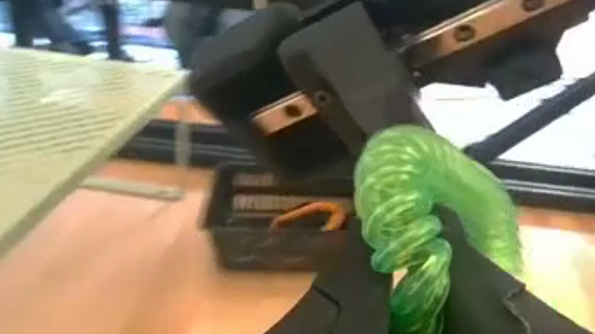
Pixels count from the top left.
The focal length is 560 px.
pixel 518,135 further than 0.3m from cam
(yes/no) Yes.
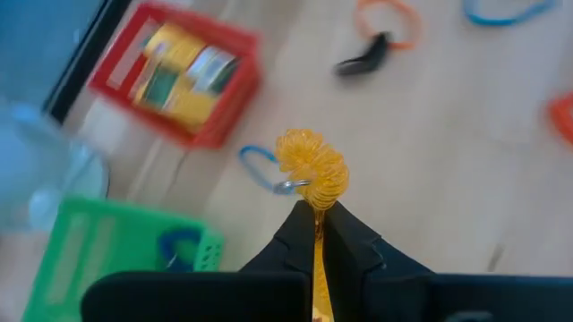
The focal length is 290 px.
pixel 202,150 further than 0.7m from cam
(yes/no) No.
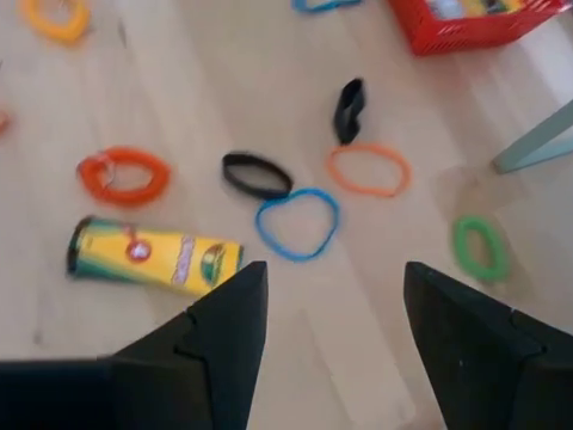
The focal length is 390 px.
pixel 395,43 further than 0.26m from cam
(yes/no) Yes.
